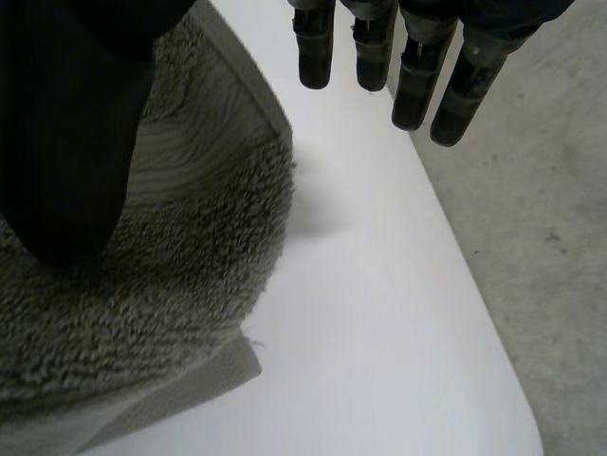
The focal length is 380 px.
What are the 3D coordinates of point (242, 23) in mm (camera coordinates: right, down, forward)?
(-45, -156, 287)

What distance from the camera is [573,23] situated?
417 millimetres

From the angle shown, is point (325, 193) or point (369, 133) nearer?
point (325, 193)

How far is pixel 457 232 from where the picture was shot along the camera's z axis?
0.512 meters

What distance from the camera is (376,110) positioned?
452 mm

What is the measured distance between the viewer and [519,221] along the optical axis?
18.55 inches

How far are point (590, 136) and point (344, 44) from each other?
0.995 ft

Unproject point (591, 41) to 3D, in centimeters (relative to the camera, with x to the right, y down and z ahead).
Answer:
(32.3, -20.3, 41.1)

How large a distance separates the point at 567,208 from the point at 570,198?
13mm

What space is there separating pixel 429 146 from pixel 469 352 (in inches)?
11.06

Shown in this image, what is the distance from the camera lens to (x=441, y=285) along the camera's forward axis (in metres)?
0.388

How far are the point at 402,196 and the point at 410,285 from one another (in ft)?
0.390

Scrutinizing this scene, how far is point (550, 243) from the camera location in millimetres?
455

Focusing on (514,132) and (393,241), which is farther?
(514,132)

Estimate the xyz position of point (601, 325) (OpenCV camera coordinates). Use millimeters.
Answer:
(356, 119, 437)

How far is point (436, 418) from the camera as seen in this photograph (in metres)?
0.263

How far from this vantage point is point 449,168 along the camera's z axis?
0.510m

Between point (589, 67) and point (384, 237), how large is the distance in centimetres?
32.7

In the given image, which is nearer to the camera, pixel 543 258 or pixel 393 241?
pixel 393 241

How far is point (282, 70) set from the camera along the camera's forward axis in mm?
305

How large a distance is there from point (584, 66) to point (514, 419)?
40.3 centimetres
